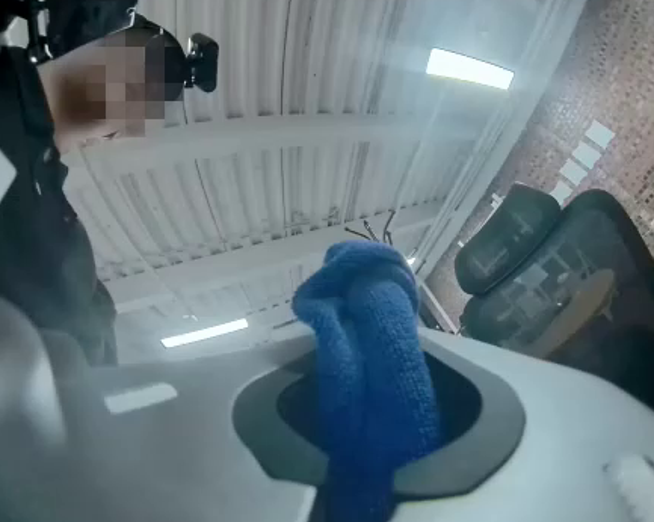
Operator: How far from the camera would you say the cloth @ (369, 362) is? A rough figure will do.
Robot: 0.08 m
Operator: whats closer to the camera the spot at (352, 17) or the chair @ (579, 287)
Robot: The chair @ (579, 287)
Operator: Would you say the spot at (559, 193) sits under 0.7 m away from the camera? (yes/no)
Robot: No
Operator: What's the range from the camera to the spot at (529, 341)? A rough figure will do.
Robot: 0.44 m
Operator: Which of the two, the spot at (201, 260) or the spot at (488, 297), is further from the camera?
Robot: The spot at (201, 260)
